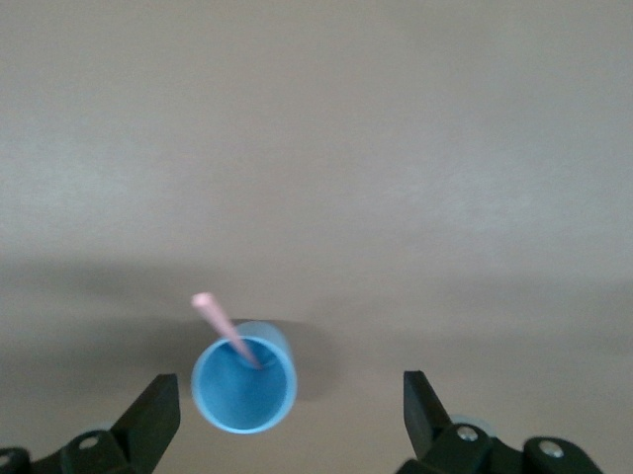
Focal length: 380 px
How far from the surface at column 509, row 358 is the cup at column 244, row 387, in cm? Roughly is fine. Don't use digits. twenty-nine centimetres
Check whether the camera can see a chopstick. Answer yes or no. yes
